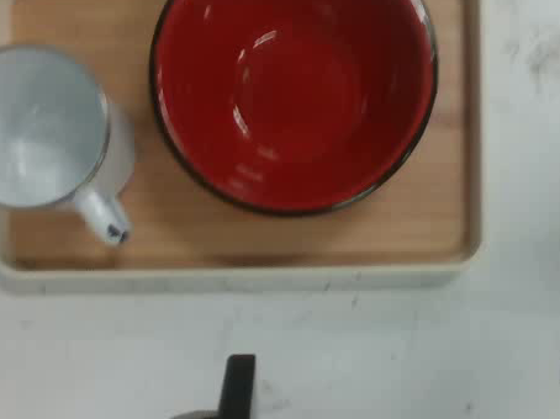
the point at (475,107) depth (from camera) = 465 millimeters
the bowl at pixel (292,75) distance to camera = 468 millimeters
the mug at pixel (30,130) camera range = 415 millimeters
